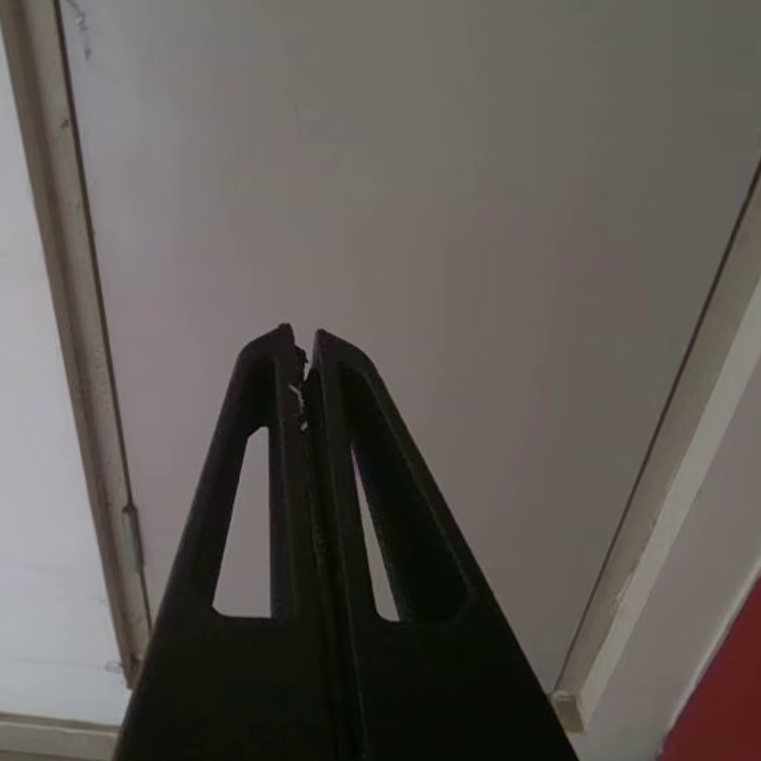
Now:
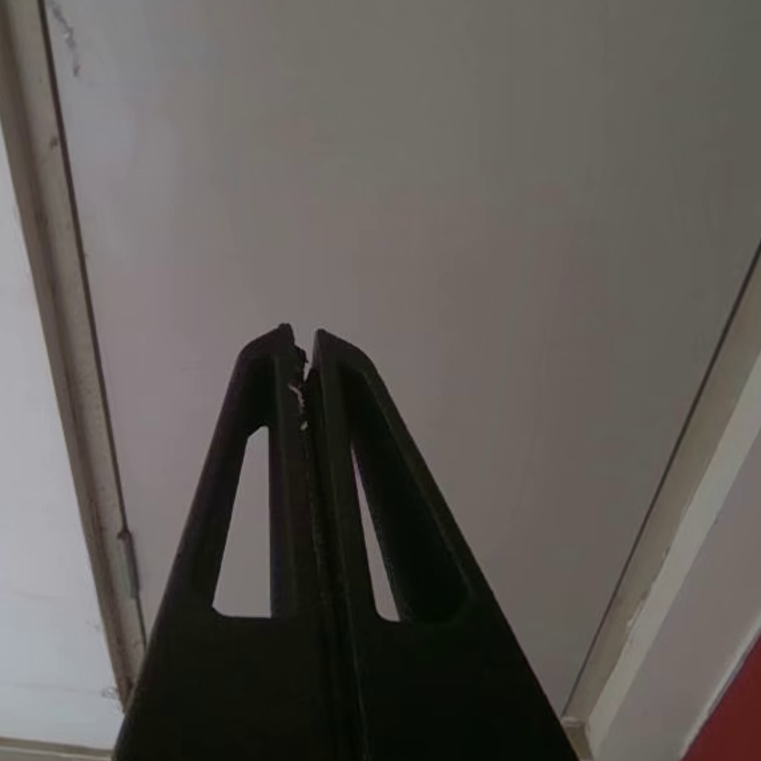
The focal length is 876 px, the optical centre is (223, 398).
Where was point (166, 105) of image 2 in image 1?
[172, 87]
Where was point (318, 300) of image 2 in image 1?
[317, 276]
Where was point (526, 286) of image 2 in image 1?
[515, 262]
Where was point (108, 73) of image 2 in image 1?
[117, 56]
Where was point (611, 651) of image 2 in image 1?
[601, 624]
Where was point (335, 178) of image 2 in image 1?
[333, 157]
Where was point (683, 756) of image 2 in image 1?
[671, 728]
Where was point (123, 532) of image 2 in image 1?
[128, 507]
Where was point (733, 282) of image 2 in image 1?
[713, 257]
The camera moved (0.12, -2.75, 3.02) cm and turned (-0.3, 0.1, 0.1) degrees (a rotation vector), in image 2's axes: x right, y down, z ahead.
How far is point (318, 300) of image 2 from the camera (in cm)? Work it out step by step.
Match in image 1: (317, 276)
Lens distortion: small
Without the rotation = (317, 276) rotated by (0.3, -0.1, -0.1) degrees = (315, 271)
Shift in y = 271 - 300 = -29 px
Pixels from centre = 271 - 398 = -127 px
Depth = (focal length * move down - pixels from centre * move ahead) / shift = (876 * (-2.75) - (-127) * 3.02) / (-29) = (-2409 - (-383.54)) / (-29) = -2025.46 / (-29) = 69.8 cm
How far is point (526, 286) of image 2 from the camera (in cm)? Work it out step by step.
Match in image 1: (515, 262)
Lens distortion: small
Without the rotation = (515, 262) rotated by (0.3, -0.1, -0.1) degrees = (513, 257)
Shift in y = 257 - 286 = -29 px
Pixels from centre = 257 - 398 = -141 px
Depth = (focal length * move down - pixels from centre * move ahead) / shift = (876 * (-2.75) - (-141) * 3.02) / (-29) = (-2409 - (-425.82)) / (-29) = -1983.18 / (-29) = 68.4 cm
